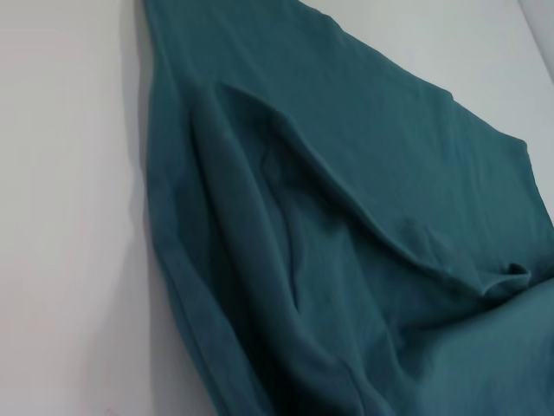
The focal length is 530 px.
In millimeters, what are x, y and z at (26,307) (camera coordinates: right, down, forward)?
(-91, 36, 198)

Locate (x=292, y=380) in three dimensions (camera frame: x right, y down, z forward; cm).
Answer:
(1.0, 8.3, 25.9)

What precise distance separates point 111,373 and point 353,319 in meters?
0.151

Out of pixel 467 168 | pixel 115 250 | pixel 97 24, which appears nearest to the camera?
pixel 115 250

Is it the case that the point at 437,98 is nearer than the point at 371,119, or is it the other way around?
the point at 371,119

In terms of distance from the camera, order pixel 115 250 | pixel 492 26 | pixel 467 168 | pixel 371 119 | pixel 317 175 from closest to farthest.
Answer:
pixel 115 250, pixel 317 175, pixel 371 119, pixel 467 168, pixel 492 26

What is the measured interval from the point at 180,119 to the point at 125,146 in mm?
39

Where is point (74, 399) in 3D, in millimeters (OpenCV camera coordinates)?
(-72, 69, 196)

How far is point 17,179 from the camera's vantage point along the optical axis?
0.714 ft

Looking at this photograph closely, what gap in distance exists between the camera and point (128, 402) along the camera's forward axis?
208 mm

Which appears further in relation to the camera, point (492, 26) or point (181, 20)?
point (492, 26)

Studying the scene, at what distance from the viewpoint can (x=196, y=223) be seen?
0.262 meters

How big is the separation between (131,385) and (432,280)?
0.813 feet

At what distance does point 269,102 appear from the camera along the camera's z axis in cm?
33.8

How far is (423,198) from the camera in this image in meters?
0.435

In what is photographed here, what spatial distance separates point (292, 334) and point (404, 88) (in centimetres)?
31.4

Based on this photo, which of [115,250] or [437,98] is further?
[437,98]

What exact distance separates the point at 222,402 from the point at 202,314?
38 millimetres

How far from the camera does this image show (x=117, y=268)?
0.230 meters

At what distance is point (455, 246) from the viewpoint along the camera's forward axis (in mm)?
430

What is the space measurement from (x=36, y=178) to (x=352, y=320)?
7.35 inches

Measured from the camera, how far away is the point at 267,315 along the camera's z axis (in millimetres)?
261

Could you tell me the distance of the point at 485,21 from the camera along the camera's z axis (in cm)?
82.7
